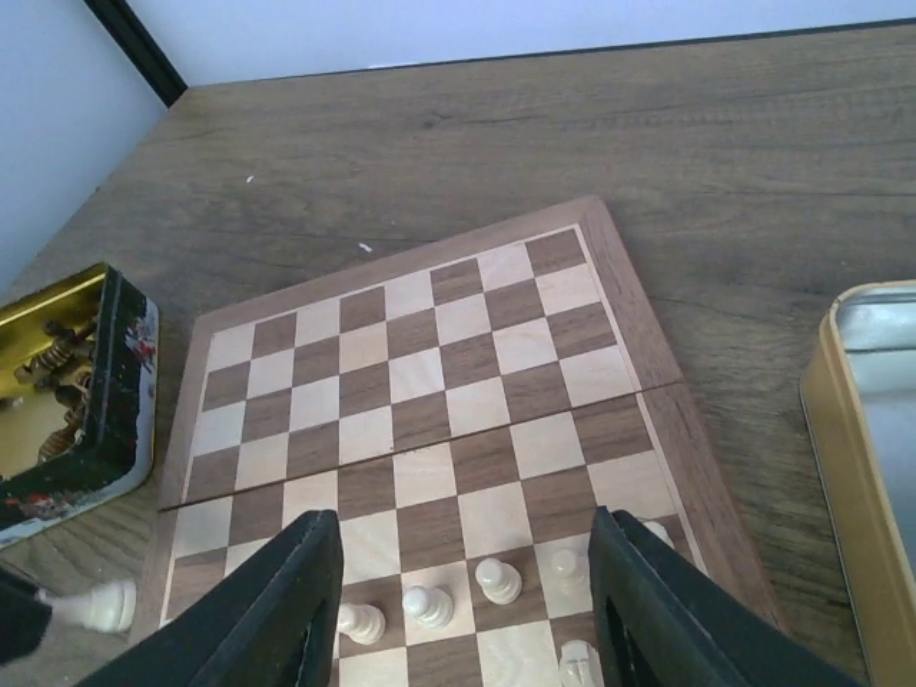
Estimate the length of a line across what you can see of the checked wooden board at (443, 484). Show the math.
Real span ~ 28.7 cm
Opposite edges: (145, 574), (696, 408)
Apparent span = sqrt((696 - 145)**2 + (574 - 408)**2) = 575 px
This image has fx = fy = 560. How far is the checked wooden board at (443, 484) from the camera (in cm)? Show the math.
Depth = focal length * real span / apparent span = 560 * 28.7 / 575 = 28.0 cm
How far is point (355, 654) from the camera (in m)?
0.24
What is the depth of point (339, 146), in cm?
51.1
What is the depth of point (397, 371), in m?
0.31
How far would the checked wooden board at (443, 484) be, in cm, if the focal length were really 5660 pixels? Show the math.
Depth = focal length * real span / apparent span = 5660 * 28.7 / 575 = 282.5 cm
